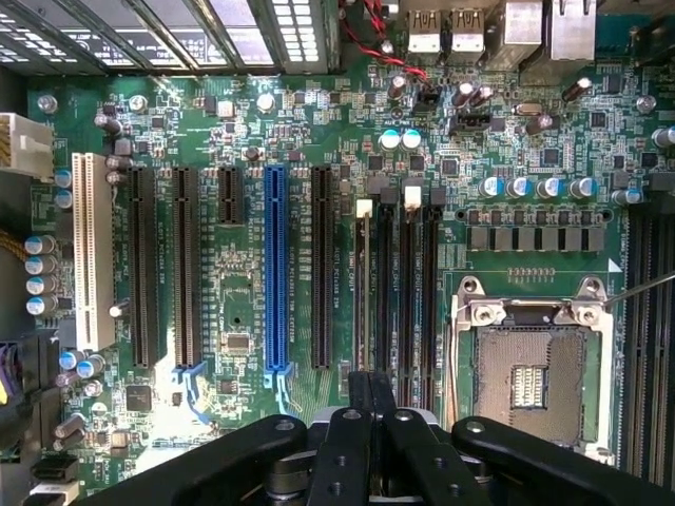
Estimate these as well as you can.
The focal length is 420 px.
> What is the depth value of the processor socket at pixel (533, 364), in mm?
190 mm.
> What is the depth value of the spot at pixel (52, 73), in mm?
185 mm.
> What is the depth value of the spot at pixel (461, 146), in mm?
187 mm.
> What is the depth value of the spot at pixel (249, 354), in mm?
194 mm.
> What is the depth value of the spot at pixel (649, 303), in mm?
188 mm.
